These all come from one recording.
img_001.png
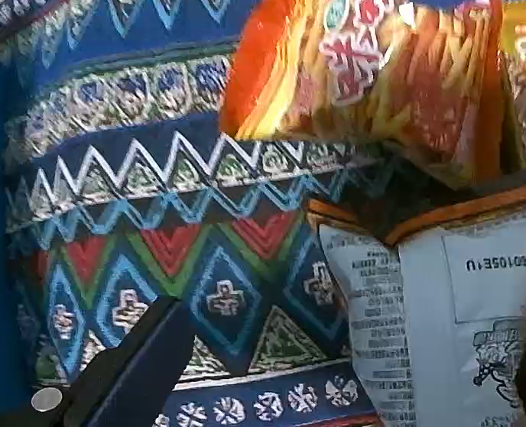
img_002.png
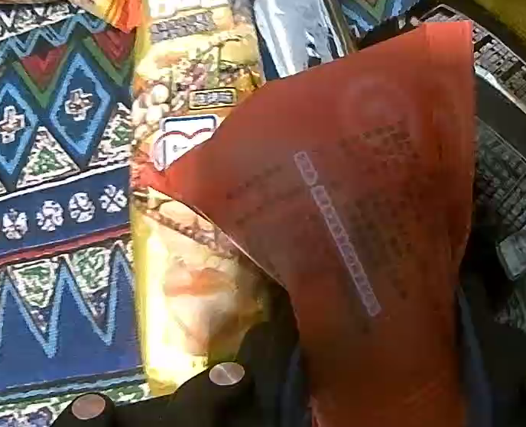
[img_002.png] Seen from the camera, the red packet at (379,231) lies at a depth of 0.099 m.
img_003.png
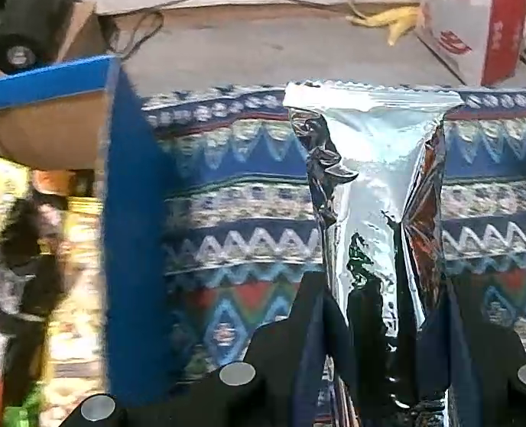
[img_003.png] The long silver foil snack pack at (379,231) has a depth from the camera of 0.109 m.
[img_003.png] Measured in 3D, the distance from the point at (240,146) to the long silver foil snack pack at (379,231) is 0.228 m.
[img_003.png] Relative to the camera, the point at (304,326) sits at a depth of 0.099 m.
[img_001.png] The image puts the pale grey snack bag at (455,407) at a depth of 0.105 m.
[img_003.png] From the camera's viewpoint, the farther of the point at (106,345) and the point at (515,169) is the point at (515,169).
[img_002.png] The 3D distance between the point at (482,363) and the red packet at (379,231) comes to 0.036 m.
